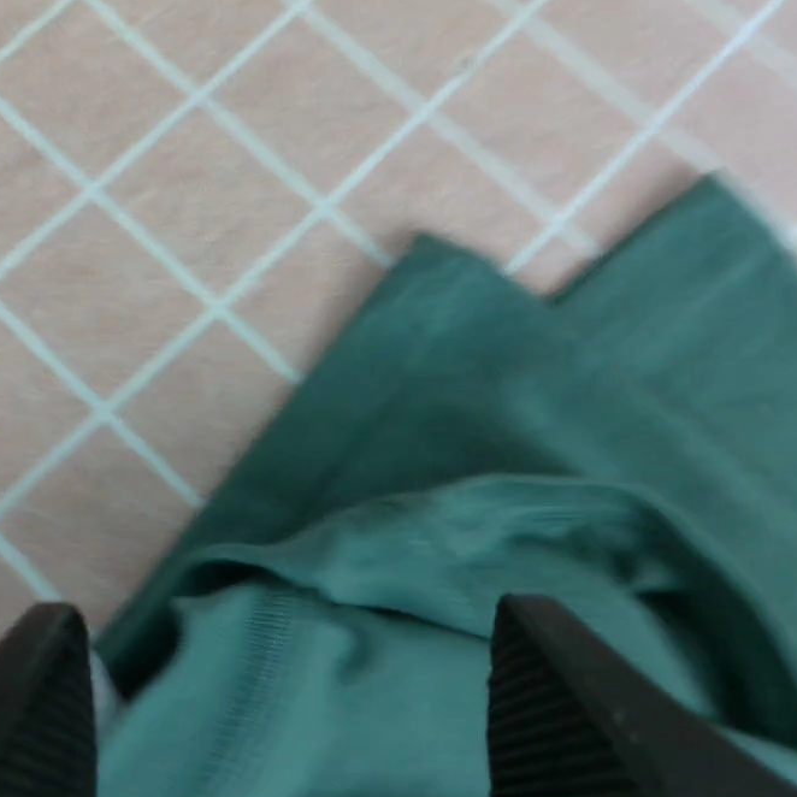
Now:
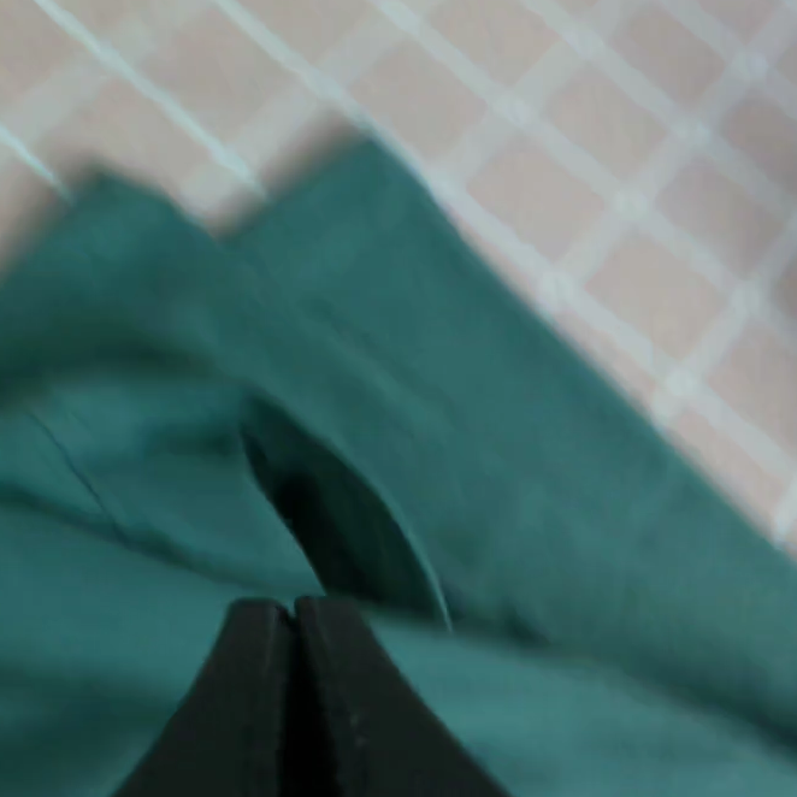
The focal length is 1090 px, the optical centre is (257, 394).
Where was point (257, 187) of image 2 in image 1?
[581, 239]
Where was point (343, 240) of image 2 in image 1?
[682, 295]
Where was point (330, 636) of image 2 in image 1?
on the gripper
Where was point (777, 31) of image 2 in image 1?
out of view
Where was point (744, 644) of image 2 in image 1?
out of view
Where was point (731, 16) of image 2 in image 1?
out of view
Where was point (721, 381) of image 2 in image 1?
out of view
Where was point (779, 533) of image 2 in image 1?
out of view
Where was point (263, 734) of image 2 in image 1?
on the gripper
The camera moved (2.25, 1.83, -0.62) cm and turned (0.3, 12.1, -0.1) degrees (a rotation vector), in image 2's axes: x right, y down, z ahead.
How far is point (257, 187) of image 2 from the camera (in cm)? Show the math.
In image 1: (581, 239)
Lens distortion: small
With the camera's turn undone = (581, 239) rotated by (-0.3, -12.1, 0.1) degrees = (342, 251)
Disparity in x = 342 - 257 = 85 px
Pixels from centre = 342 - 257 = 85 px
Depth = (focal length × move right - pixels from centre × move ahead) / disparity = (1090 × 2.25 - 85 × (-0.62)) / 85 = (2452.5 - (-52.7)) / 85 = 2505.2 / 85 = 29.5 cm
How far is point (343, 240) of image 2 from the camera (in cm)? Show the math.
In image 1: (682, 295)
Lens distortion: small
With the camera's turn undone = (682, 295) rotated by (-0.3, -12.1, 0.1) degrees = (434, 307)
Disparity in x = 434 - 343 = 91 px
Pixels from centre = 434 - 257 = 177 px
Depth = (focal length × move right - pixels from centre × move ahead) / disparity = (1090 × 2.25 - 177 × (-0.62)) / 91 = (2452.5 - (-109.74)) / 91 = 2562.24 / 91 = 28.2 cm
